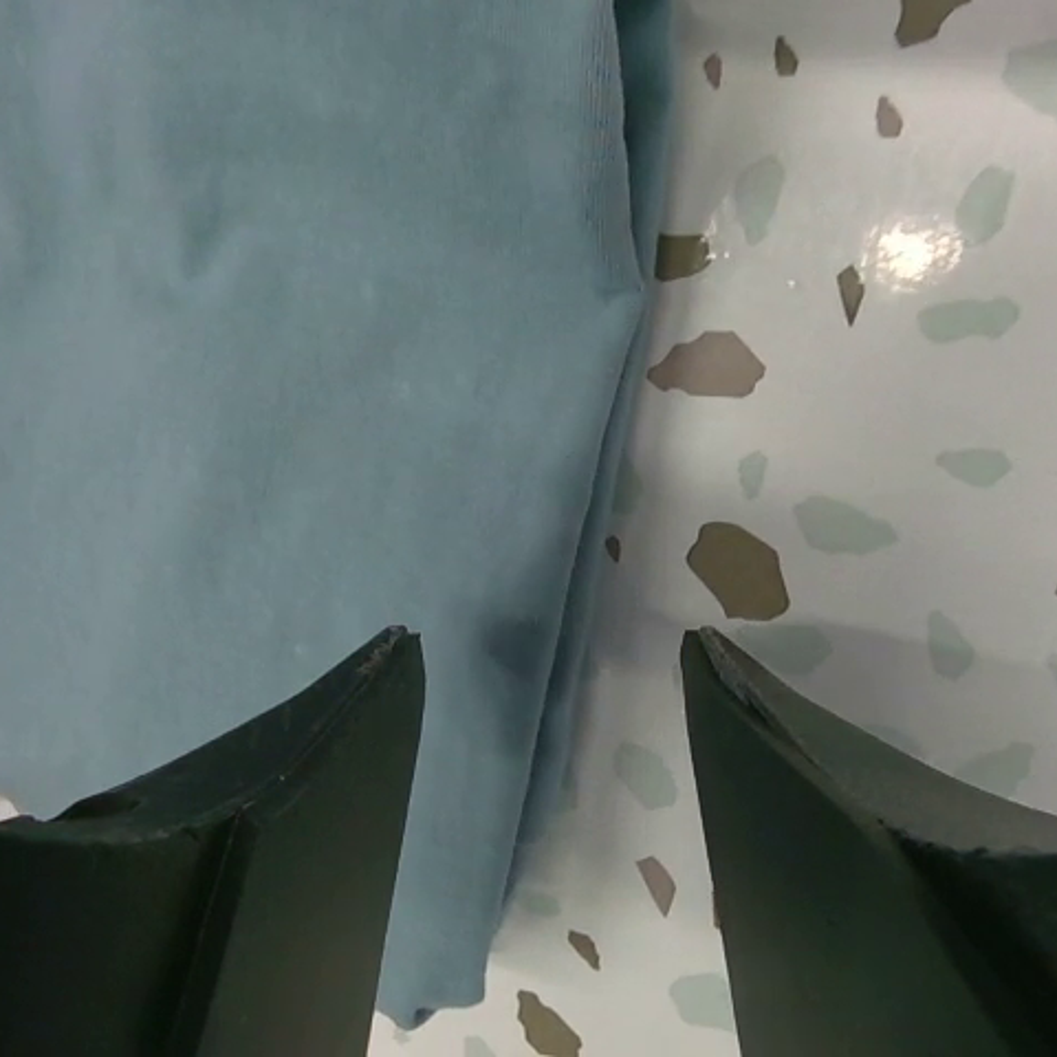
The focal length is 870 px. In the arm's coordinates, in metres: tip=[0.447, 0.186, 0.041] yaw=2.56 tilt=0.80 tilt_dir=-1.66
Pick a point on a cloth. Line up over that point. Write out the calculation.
Cloth: at (238, 307)
Spot straight below the gripper: (597, 616)
Offset right in the picture ≈ -0.075 m
Offset up in the picture ≈ 0.060 m
Picture right, in the arm's axes = (cos(yaw), sin(yaw)) = (cos(2.56), sin(2.56)) = (-0.836, 0.549)
Picture up, in the arm's axes = (-sin(yaw), cos(yaw)) = (-0.549, -0.836)
Move = offset right × picture right + offset up × picture up = -0.075 × (-0.836, 0.549) + 0.060 × (-0.549, -0.836) = (0.030, -0.091) m
Goal = tip + move = (0.447, 0.186) + (0.030, -0.091) = (0.477, 0.095) m
Length of the move = √(0.030² + (-0.091)²) = 0.096 m
Lined up before moving (within 0.02 m)? 0.096 ≥ 0.02, so no
